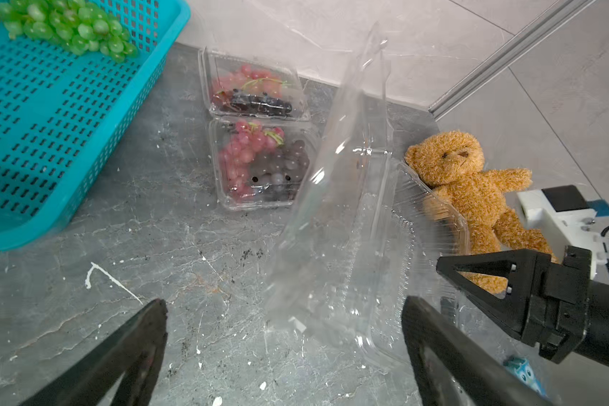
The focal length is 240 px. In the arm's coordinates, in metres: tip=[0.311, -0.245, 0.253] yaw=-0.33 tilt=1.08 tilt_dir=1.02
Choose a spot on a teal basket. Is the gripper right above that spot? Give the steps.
Teal basket: at (38, 107)
Spot straight below the gripper: (209, 335)
Error right in the image ≈ -0.250 m
Error up in the image ≈ 0.229 m
Image right, in the arm's axes = (cos(yaw), sin(yaw)) = (cos(-0.33), sin(-0.33)) = (0.946, -0.324)
Image up, in the arm's axes = (-sin(yaw), cos(yaw)) = (0.324, 0.946)
Move = error right * image right + error up * image up = -0.250 * (0.946, -0.324) + 0.229 * (0.324, 0.946) = (-0.162, 0.298) m
Goal = tip + move = (0.311, -0.245) + (-0.162, 0.298) = (0.149, 0.053) m
Length of the move = sqrt((-0.162)^2 + 0.298^2) = 0.339 m
Lined up (within 0.02 m)? 0.339 >= 0.02, so no
